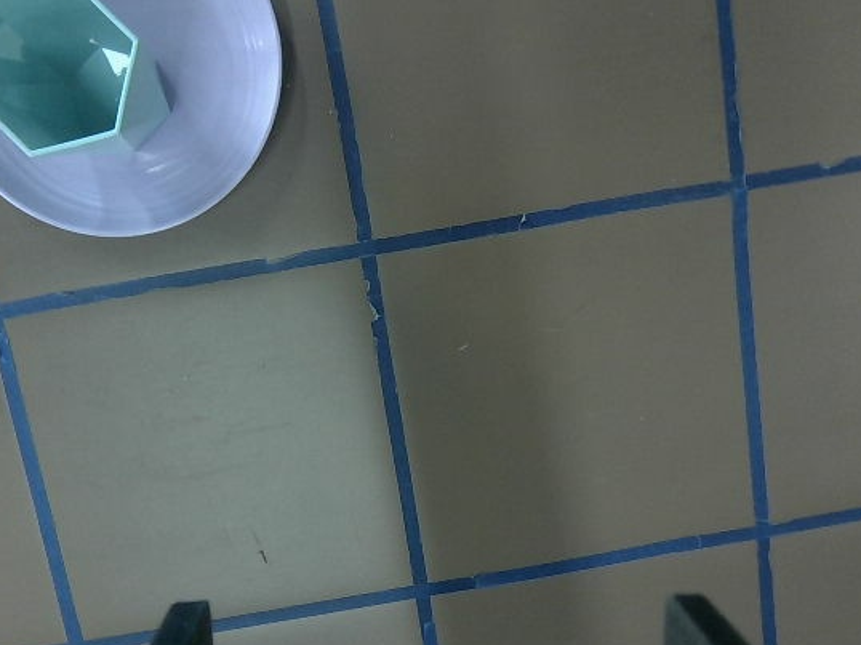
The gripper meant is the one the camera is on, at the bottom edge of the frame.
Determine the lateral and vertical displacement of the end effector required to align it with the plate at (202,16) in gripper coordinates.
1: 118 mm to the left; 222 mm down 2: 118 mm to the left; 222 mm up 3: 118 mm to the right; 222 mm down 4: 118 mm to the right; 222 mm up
2: 118 mm to the left; 222 mm up
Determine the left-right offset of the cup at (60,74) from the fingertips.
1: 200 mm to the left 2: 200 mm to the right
1: 200 mm to the left
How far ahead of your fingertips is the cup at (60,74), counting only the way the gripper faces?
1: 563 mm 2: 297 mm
2: 297 mm
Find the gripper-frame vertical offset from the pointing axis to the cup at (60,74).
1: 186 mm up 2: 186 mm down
1: 186 mm up
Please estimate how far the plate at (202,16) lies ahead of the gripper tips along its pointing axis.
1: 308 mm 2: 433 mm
1: 308 mm
